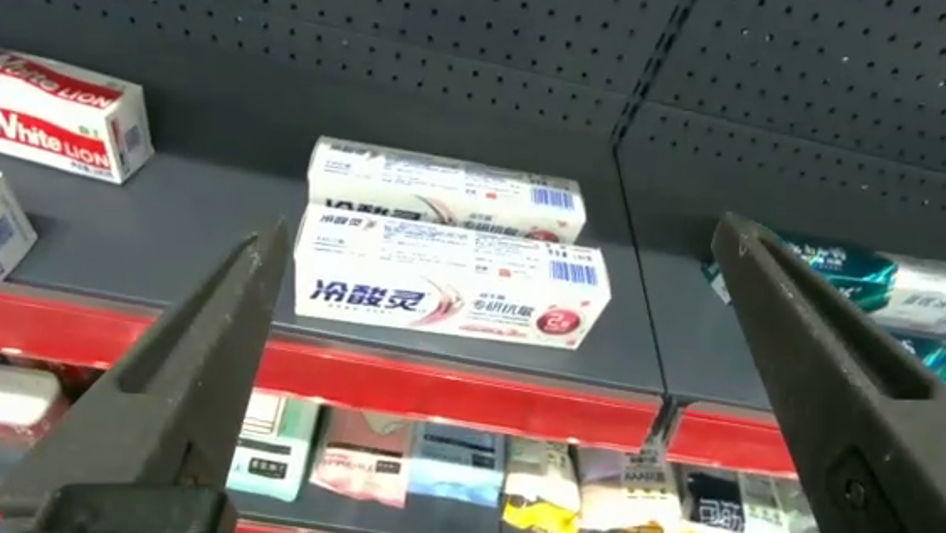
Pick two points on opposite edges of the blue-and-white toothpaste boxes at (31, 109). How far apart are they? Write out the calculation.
Physical size ~ 7.0 cm
Edges: (19, 157), (45, 60)
Apparent size = sqrt((45 - 19)**2 + (157 - 60)**2) = 100 px
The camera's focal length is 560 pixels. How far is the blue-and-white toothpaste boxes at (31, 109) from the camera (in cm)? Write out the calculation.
Distance from the camera = focal length * physical size / apparent size = 560 * 7.0 / 100 = 39.2 cm
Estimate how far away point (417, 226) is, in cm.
33.9
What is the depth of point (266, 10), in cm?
51.0
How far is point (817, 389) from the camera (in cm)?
9.1
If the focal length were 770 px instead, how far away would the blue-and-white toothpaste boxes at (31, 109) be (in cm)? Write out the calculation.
Distance from the camera = focal length * physical size / apparent size = 770 * 7.0 / 100 = 53.9 cm
